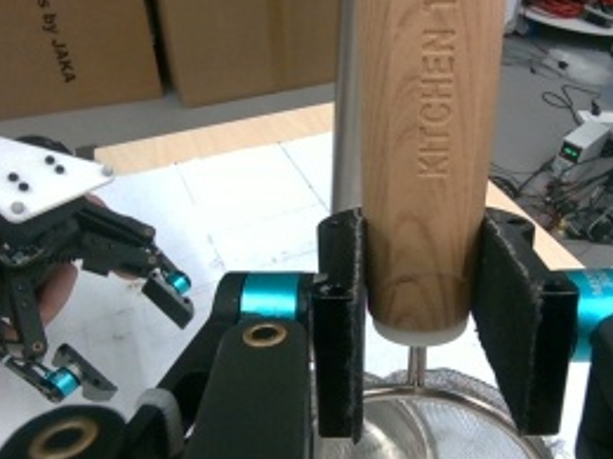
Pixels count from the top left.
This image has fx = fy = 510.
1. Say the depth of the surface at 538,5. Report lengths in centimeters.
267.1 cm
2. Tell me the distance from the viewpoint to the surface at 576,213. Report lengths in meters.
1.585 m
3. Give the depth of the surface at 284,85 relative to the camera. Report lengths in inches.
82.5 in
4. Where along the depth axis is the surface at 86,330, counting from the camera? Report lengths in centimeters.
44.8 cm
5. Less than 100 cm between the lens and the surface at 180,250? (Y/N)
Y
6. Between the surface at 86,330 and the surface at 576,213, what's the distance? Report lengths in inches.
61.6 in
